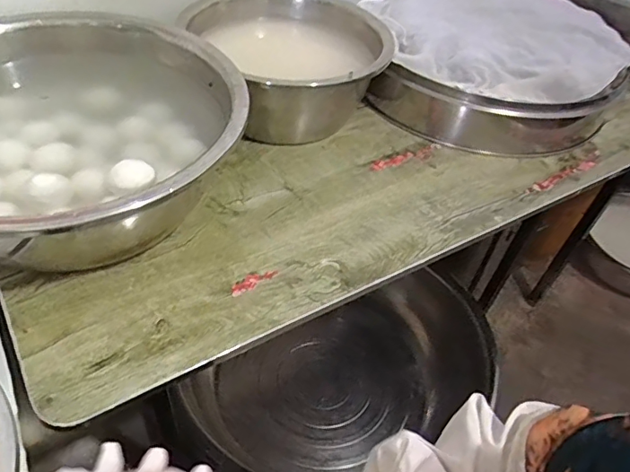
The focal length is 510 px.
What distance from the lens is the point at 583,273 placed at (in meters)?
1.769

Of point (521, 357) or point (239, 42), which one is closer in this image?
point (239, 42)

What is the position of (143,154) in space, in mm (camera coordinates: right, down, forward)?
(-226, -106, 658)

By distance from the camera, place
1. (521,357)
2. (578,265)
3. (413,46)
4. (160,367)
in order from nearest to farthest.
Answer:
1. (160,367)
2. (413,46)
3. (521,357)
4. (578,265)

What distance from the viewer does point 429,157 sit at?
0.868 meters

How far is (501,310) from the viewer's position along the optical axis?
164.1cm

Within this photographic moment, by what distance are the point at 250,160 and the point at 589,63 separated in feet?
2.061

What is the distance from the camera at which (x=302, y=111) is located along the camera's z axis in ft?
2.616

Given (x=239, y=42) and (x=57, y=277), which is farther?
(x=239, y=42)

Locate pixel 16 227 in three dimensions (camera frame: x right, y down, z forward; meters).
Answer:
(-0.281, -0.008, 0.463)

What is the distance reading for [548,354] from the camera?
157.2 centimetres

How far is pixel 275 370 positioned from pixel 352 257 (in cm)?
69.5

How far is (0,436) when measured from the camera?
12.89 inches

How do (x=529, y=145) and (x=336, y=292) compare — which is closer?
(x=336, y=292)

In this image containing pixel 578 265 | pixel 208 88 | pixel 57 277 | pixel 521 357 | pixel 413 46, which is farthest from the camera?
pixel 578 265

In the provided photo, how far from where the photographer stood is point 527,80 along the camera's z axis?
2.908ft

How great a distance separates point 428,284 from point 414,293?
46 mm

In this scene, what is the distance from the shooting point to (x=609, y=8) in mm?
1172

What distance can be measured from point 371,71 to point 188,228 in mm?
360

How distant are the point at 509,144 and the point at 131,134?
66.1 cm

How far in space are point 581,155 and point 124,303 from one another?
0.827 meters

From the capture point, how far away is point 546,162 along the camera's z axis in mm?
919

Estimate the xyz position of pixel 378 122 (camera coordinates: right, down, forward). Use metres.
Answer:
(0.112, -0.202, 0.923)
